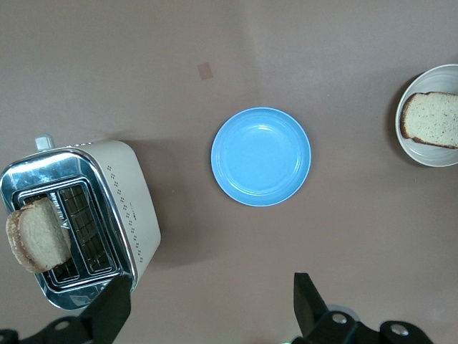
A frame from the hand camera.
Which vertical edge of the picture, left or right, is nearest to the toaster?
left

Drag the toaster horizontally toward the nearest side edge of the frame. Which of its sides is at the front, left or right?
left

